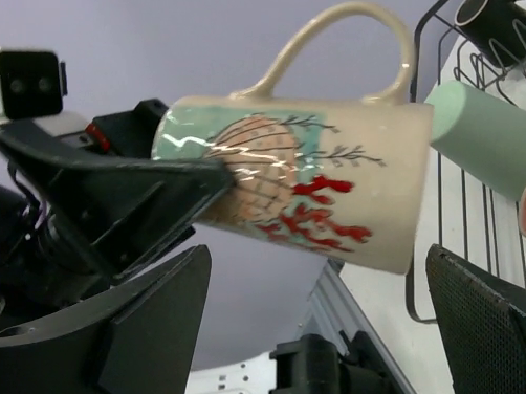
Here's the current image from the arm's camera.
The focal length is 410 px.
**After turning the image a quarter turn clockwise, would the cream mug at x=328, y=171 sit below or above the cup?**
above

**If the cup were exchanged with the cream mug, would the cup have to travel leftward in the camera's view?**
yes

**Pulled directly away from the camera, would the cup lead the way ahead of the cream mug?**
yes

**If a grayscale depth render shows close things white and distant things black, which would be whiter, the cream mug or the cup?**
the cream mug

